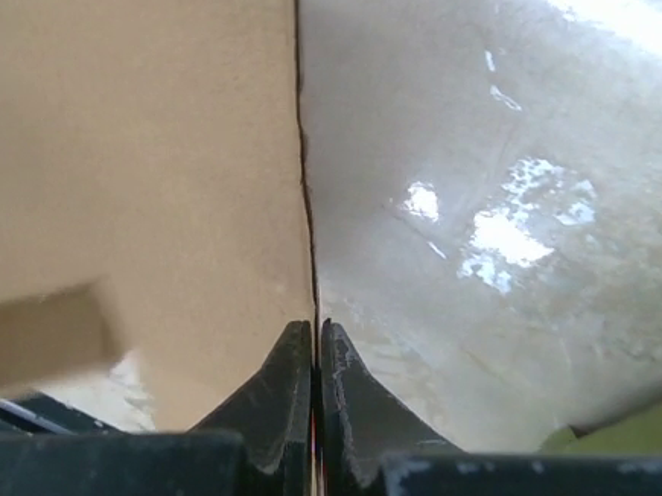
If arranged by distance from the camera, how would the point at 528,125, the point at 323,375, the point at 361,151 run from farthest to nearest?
1. the point at 361,151
2. the point at 528,125
3. the point at 323,375

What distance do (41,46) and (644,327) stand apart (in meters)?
0.324

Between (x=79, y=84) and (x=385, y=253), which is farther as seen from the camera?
(x=385, y=253)

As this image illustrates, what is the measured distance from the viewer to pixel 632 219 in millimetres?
295

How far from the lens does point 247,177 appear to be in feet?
0.999

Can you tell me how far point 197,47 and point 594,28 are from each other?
177 mm

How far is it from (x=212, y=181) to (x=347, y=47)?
9.3cm

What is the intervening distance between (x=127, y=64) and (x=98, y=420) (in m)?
0.270

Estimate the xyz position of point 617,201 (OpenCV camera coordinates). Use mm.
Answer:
(139, -23, 293)

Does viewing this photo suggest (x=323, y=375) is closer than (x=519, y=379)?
Yes

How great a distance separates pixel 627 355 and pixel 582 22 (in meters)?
0.176

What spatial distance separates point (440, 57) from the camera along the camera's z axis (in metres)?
0.281

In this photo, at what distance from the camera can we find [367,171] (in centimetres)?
31.0

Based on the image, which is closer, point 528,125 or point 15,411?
point 528,125

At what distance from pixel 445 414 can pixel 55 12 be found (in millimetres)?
296

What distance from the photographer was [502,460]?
33 millimetres

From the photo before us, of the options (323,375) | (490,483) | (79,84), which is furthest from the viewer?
(79,84)

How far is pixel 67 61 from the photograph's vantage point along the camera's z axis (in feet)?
0.852

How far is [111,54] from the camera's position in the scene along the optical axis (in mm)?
263

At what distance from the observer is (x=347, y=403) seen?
0.086 m

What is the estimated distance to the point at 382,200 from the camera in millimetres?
315

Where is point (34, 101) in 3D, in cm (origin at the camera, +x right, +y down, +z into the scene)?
(-13.2, -6.5, 26.3)

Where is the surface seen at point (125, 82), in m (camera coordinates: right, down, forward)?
(-0.094, -0.075, 0.270)
